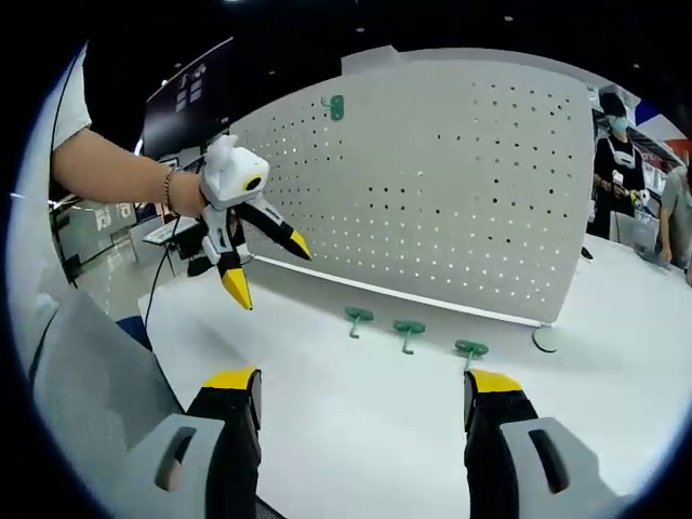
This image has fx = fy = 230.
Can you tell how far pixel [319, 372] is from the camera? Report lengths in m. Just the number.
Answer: 0.251
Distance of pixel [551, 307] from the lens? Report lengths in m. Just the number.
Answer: 0.250
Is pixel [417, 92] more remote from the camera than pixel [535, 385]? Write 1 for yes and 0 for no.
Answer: 1
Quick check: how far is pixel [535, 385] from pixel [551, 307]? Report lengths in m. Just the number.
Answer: 0.131
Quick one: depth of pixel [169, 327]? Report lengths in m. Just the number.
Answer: 0.314
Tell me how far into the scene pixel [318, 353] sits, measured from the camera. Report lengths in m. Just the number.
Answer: 0.280
